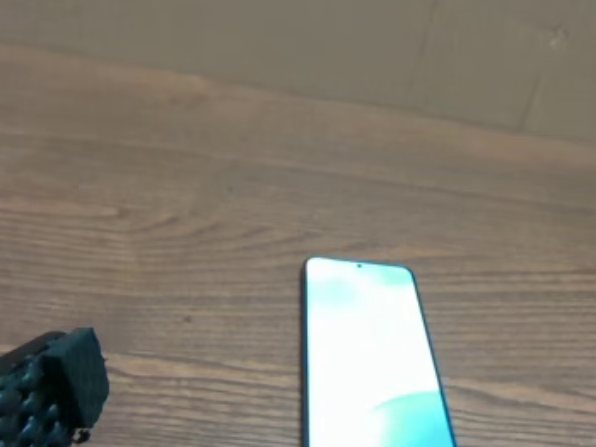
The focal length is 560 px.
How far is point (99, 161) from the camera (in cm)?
41.5
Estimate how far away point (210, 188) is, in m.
0.42
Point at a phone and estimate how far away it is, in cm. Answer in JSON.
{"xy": [376, 420], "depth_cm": 27.3}
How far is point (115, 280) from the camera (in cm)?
32.1
